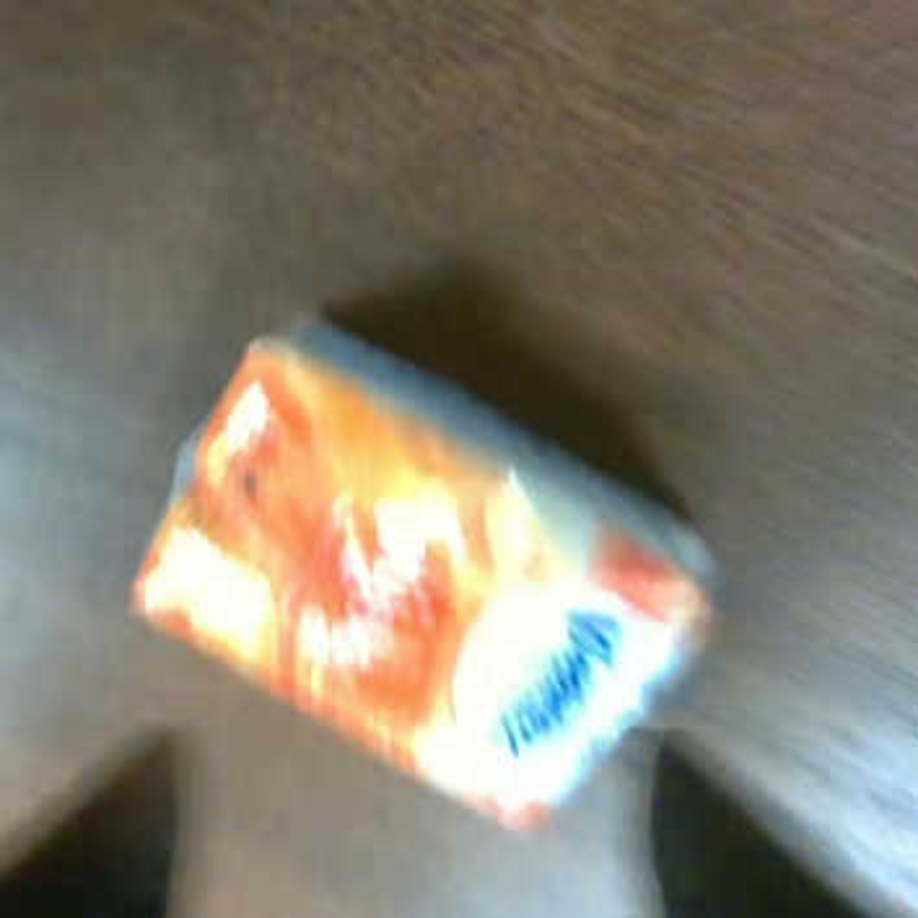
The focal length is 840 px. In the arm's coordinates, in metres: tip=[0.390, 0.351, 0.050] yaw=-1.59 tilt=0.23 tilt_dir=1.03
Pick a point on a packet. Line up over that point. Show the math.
Packet: pixel (411, 569)
Going straight down, the gripper lands at: (444, 654)
Gap right in the picture ≈ -0.005 m
Gap up in the picture ≈ 0.012 m
Picture right, in the arm's axes = (cos(yaw), sin(yaw)) = (cos(-1.59), sin(-1.59)) = (-0.019, -1.000)
Picture up, in the arm's axes = (-sin(yaw), cos(yaw)) = (1.000, -0.019)
Move = gap right × picture right + gap up × picture up = -0.005 × (-0.019, -1.000) + 0.012 × (1.000, -0.019) = (0.012, 0.005) m
New position = tip + move = (0.390, 0.351) + (0.012, 0.005) = (0.402, 0.356) m
Distance to move = √(0.012² + 0.005²) = 0.013 m
Already lined up (within 0.02 m)? 0.013 < 0.02, so yes
